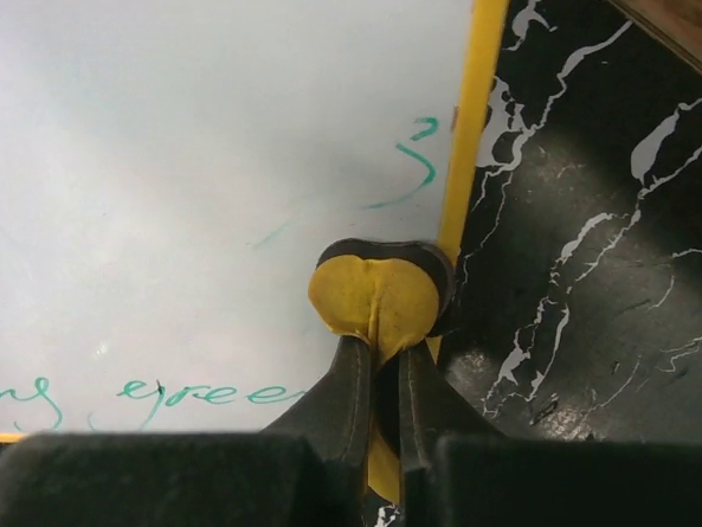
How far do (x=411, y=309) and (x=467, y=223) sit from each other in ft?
0.34

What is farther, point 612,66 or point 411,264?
point 612,66

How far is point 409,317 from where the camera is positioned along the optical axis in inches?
4.74

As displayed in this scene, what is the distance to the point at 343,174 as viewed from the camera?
12.8cm

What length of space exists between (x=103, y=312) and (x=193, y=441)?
14.8cm

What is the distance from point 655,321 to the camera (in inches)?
7.52

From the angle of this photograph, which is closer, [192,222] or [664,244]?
[192,222]

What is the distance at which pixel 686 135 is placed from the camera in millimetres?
181

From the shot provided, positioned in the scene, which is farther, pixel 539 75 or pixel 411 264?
pixel 539 75

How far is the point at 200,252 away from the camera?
149 mm

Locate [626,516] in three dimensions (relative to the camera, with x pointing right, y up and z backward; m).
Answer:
(0.017, -0.015, -0.029)

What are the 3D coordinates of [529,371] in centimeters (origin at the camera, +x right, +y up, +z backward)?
(7.6, -4.6, -21.1)

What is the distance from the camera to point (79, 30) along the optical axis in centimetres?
11.8

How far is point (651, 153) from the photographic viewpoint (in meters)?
0.19

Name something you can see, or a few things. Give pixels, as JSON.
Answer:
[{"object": "green words", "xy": [211, 394]}]

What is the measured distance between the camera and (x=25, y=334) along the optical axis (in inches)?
6.93

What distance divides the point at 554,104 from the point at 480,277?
7.5 cm

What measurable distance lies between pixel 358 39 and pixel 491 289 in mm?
133
